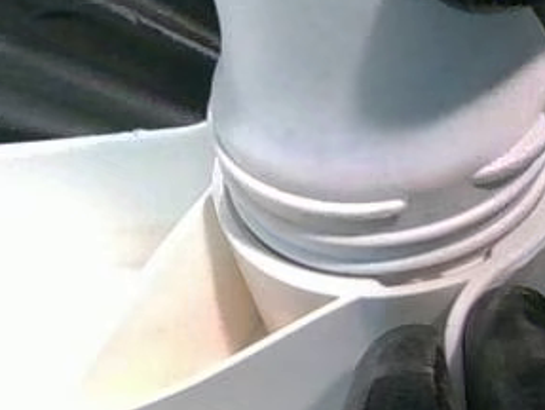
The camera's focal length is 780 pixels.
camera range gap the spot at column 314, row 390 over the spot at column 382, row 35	3.1 cm
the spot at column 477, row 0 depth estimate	6.9 cm
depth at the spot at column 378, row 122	8.3 cm
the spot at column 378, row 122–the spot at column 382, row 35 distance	1.0 cm
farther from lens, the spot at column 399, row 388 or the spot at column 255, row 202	the spot at column 255, row 202
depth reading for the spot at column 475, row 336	7.8 cm
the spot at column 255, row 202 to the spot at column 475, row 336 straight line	3.3 cm
